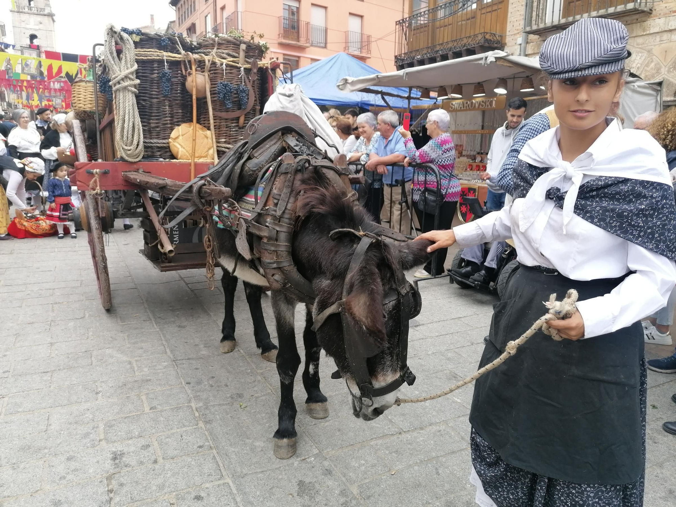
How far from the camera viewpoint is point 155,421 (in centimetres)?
271

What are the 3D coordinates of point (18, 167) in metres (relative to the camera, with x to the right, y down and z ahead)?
(-5.74, -1.54, 8.13)

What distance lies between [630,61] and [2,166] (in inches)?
452

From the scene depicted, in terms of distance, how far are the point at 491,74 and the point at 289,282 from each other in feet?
20.8

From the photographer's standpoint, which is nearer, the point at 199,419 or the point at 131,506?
the point at 131,506

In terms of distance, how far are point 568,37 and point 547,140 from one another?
11.9 inches

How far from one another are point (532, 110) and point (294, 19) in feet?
68.6

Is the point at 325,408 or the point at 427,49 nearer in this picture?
the point at 325,408

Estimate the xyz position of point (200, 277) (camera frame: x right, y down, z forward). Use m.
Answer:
(-1.72, 0.30, 5.66)

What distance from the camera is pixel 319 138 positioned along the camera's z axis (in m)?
3.56

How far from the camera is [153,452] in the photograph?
95.7 inches

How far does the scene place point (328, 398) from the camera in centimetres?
301

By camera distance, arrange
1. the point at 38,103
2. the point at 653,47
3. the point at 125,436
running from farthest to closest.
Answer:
the point at 38,103 → the point at 653,47 → the point at 125,436

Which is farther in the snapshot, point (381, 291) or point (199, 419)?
point (199, 419)

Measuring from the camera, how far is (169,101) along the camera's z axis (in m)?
4.14

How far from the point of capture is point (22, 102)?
17.1 meters

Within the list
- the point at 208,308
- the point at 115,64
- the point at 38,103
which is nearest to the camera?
the point at 115,64

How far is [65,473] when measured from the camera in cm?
225

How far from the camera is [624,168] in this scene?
4.02ft

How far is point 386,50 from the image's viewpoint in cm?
2900

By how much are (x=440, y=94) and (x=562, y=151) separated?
25.7 feet

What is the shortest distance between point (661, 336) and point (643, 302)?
129 inches

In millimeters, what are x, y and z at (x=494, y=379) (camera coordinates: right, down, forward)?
(531, 428, 1540)
